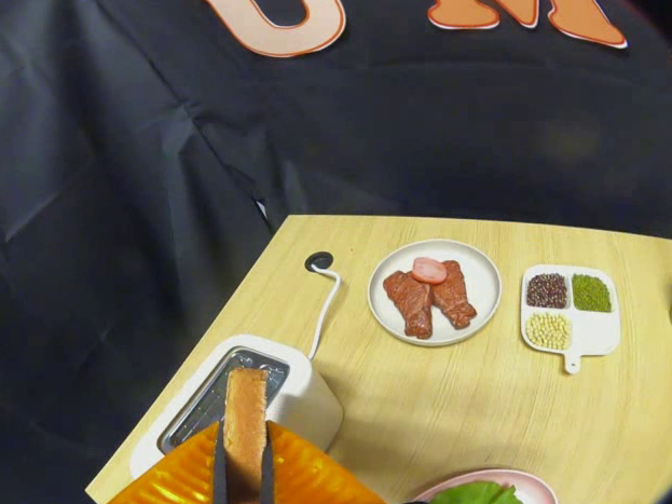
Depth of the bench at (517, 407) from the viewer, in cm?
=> ~35 cm.
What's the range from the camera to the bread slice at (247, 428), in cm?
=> ~12 cm.
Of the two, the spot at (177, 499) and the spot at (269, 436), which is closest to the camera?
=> The spot at (177, 499).
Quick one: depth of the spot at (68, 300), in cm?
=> ~64 cm.
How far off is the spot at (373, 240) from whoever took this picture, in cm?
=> ~68 cm.
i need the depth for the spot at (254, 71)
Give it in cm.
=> ~72 cm.
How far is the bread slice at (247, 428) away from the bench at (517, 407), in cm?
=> ~37 cm.
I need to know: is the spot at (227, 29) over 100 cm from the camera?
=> No.
